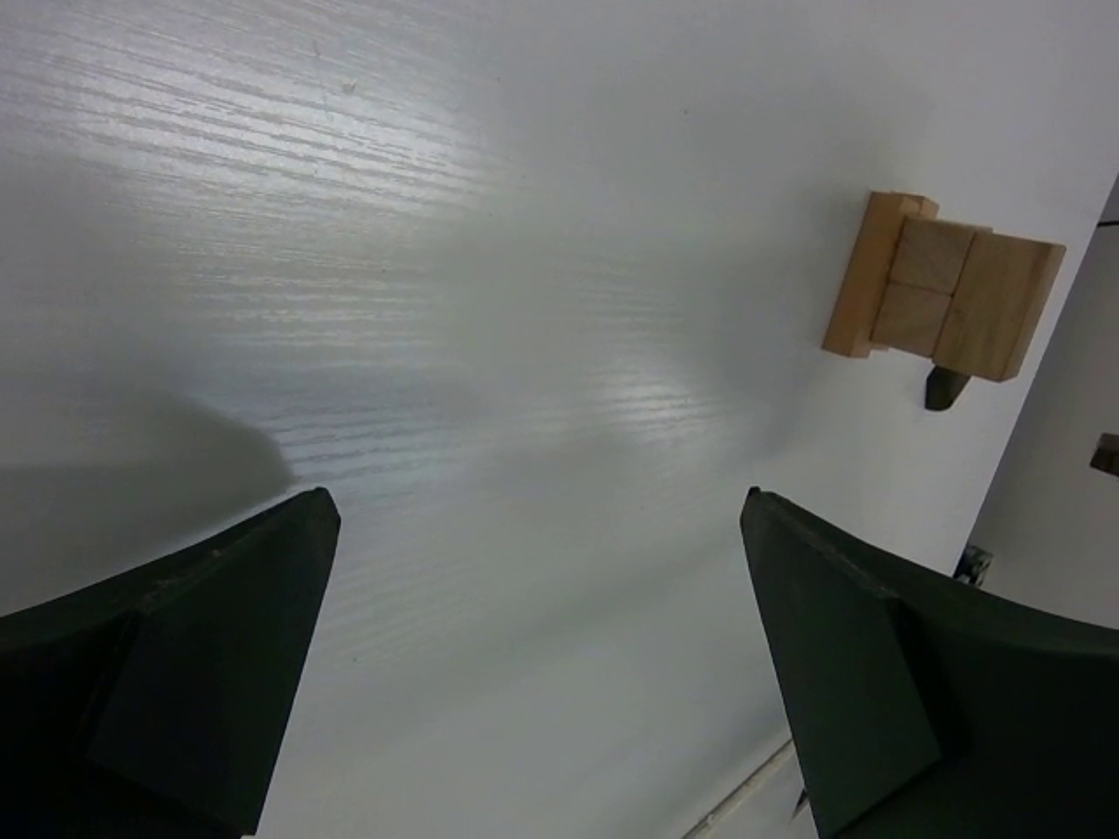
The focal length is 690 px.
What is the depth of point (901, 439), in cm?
47.5
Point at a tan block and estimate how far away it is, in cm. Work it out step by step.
Position in the image: (911, 315)
Endpoints: (881, 309), (941, 327)
Size in the image = √((941 - 881)² + (327 - 309)²) = 63 px
Real size ≈ 2.8 cm
Depth = focal length × real size / size in the image = 690 × 2.8 / 63 = 30.7 cm
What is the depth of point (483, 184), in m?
0.163
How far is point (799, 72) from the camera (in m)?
0.238
